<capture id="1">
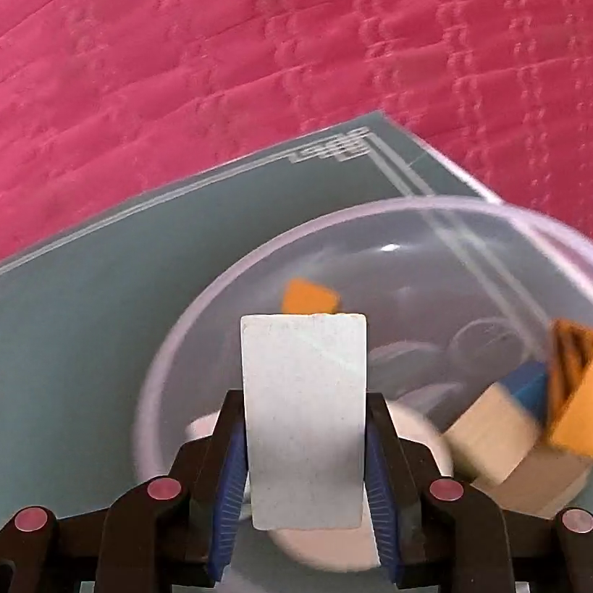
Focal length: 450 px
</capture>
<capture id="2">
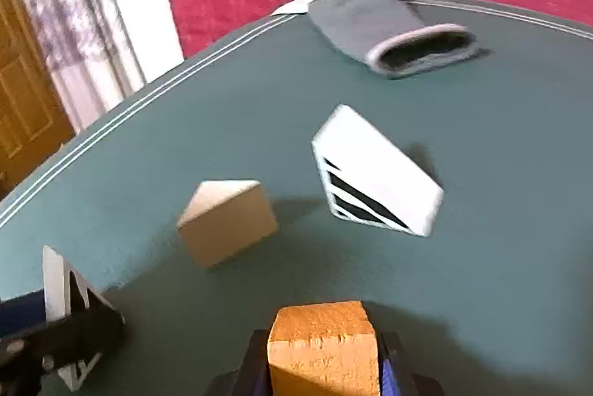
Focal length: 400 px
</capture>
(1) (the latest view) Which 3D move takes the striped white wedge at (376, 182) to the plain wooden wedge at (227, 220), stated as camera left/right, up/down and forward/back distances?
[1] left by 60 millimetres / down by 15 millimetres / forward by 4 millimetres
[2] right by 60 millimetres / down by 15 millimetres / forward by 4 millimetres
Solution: [1]
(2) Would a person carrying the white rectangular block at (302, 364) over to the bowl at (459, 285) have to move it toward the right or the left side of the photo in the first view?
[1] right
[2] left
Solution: [1]
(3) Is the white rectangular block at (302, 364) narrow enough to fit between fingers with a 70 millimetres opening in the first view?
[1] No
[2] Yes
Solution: [2]
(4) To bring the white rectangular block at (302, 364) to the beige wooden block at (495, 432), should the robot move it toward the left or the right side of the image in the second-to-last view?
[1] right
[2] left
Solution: [1]
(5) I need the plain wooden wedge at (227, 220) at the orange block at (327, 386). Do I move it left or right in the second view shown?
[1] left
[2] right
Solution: [2]
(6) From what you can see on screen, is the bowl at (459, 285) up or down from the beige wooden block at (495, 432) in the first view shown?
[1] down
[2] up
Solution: [2]
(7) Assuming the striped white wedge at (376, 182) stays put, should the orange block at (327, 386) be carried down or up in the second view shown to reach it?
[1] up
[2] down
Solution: [1]
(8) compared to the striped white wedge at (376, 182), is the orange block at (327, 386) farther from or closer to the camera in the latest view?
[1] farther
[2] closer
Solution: [2]
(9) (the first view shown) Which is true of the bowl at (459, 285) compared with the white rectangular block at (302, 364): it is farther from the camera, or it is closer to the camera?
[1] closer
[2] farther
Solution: [2]
